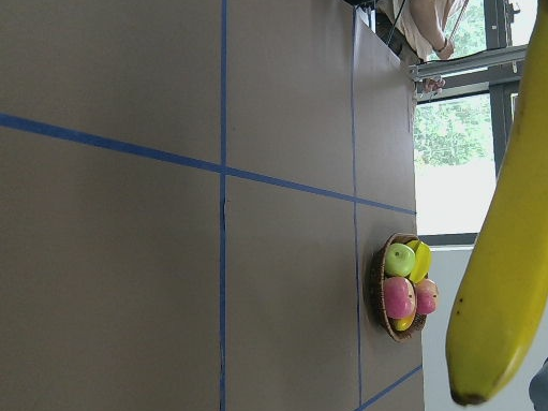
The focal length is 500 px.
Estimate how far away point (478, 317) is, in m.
0.199
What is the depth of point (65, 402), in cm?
41.9
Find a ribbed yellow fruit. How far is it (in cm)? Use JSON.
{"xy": [501, 297], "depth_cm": 19.8}
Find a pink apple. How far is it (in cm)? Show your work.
Location: (427, 290)
Opposite edges: (426, 278), (426, 313)
Size in the image = 313 - 278 = 35 px
Real size ≈ 8.0 cm
Depth = focal length × real size / size in the image = 500 × 8.0 / 35 = 114.3 cm
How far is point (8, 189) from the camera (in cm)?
38.8
